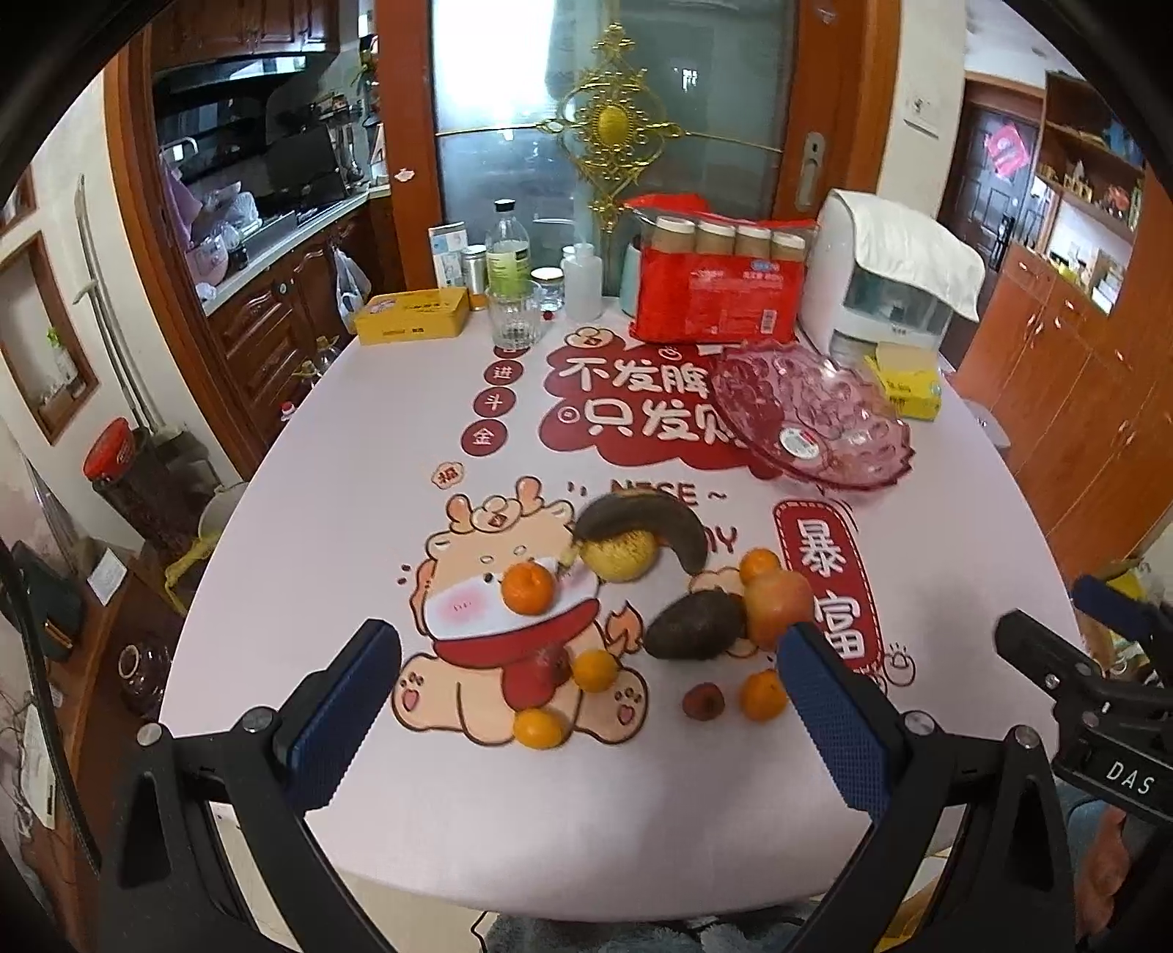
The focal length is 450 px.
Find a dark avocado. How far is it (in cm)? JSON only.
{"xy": [693, 624], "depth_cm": 31.8}
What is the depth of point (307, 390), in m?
1.44
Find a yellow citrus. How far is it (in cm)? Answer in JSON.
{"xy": [619, 554], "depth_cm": 35.3}
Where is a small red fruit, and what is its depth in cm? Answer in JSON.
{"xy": [701, 701], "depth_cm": 29.7}
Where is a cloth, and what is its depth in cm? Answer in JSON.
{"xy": [910, 243], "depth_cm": 45.3}
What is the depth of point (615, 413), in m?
0.54
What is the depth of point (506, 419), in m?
0.53
